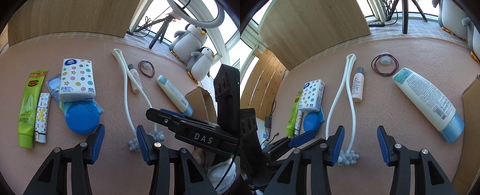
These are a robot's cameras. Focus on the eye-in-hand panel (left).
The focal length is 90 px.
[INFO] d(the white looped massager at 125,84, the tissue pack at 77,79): 10cm
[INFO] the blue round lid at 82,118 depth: 12cm
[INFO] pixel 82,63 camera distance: 14cm
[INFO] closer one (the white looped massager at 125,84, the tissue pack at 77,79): the tissue pack
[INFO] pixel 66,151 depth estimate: 7cm
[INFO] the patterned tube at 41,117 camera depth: 10cm
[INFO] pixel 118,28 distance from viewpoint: 27cm
